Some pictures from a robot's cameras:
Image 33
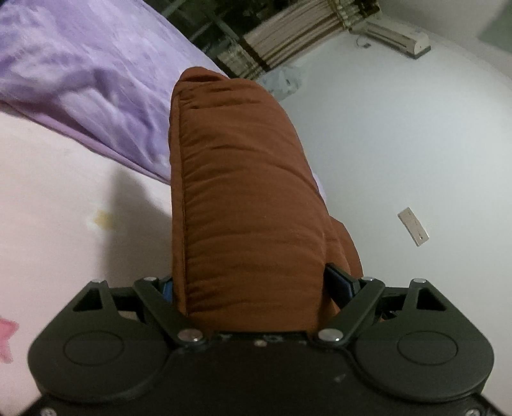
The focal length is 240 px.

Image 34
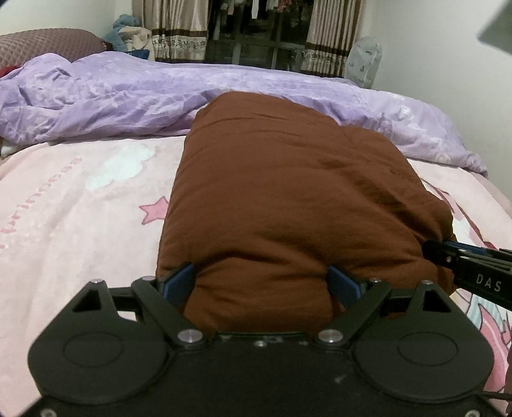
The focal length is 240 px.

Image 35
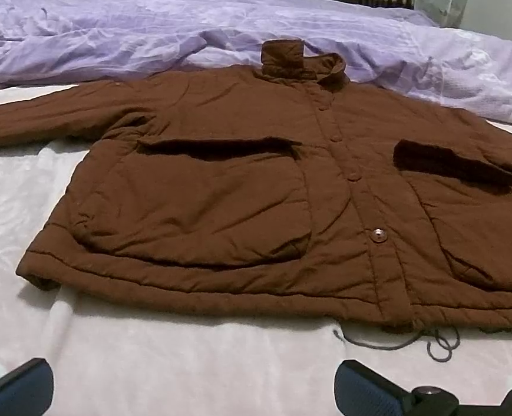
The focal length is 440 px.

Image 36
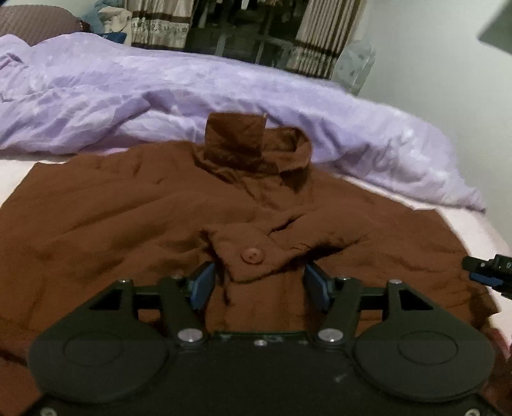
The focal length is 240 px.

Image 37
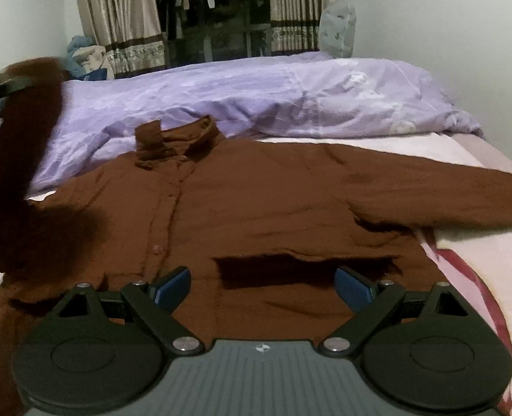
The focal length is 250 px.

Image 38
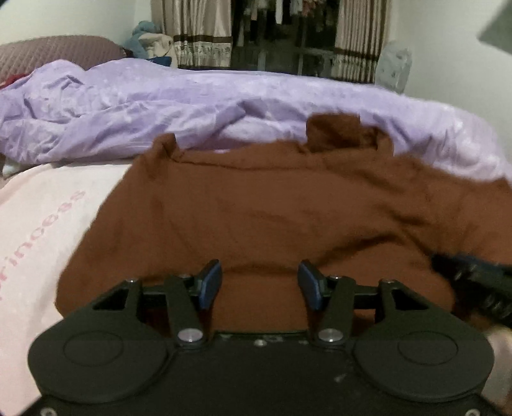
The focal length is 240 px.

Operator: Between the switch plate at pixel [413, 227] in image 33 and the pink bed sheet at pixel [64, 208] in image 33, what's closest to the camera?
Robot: That's the pink bed sheet.
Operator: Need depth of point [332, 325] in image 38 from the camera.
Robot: 62 millimeters or so.
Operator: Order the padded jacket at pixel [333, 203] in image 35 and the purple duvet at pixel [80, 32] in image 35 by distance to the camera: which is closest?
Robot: the padded jacket
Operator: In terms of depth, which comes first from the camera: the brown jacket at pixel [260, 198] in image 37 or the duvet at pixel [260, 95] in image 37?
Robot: The brown jacket is closer to the camera.
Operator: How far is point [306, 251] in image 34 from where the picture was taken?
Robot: Depth: 134 millimeters.
